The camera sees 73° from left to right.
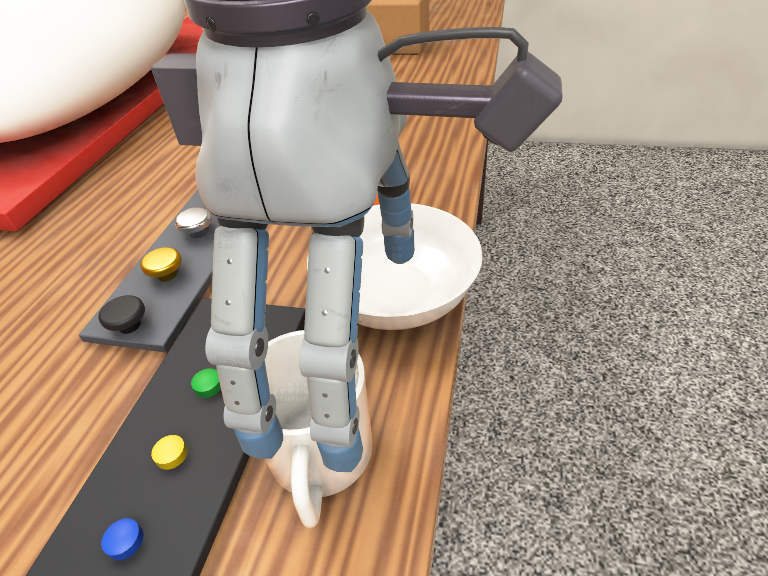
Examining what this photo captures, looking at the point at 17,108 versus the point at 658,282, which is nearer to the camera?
the point at 17,108

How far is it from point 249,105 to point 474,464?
1.19 meters

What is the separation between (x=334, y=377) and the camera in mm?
188

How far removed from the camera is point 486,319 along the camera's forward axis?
1546mm

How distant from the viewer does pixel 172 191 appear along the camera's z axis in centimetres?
75.9

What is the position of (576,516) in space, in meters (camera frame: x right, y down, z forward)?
(0.413, 0.490, 1.117)

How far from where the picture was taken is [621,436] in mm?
1245

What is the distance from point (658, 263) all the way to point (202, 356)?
1.58 m

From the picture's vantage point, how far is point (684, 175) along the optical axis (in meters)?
2.02

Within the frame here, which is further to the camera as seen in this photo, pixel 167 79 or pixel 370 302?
pixel 370 302

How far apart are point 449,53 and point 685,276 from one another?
1.07m

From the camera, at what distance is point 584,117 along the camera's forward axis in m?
2.17

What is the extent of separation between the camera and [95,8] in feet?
2.72

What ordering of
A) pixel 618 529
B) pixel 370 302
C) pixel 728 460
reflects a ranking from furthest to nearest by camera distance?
pixel 728 460 → pixel 618 529 → pixel 370 302

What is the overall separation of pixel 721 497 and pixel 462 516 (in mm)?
560

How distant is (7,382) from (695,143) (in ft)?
7.96

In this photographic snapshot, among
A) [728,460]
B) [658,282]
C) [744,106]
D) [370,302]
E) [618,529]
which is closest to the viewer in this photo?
[370,302]

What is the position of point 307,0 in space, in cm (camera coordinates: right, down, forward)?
(-2.1, -7.9, 14.4)

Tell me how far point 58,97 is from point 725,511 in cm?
145.1

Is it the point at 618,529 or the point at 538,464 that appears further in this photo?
the point at 538,464

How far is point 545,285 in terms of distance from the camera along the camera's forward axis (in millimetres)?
1633

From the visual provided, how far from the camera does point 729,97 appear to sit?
2004 millimetres

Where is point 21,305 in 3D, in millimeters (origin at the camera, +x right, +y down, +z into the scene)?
(-417, 20, 600)
